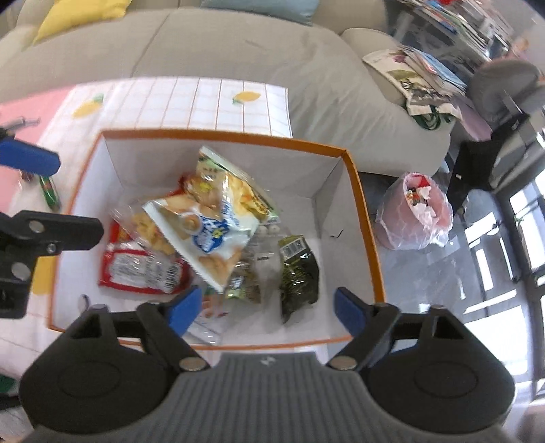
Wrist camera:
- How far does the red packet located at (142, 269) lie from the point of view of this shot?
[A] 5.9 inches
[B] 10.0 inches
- B
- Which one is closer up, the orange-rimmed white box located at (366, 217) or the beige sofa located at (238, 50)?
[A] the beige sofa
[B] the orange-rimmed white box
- B
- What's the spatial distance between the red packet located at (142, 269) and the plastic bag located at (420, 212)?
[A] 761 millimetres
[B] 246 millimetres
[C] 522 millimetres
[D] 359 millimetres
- A
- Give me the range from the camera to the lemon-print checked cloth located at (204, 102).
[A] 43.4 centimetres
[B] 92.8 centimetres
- A
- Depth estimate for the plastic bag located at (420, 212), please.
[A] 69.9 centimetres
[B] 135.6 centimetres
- A
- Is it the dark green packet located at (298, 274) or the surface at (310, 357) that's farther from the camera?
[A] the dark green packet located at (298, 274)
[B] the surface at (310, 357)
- A
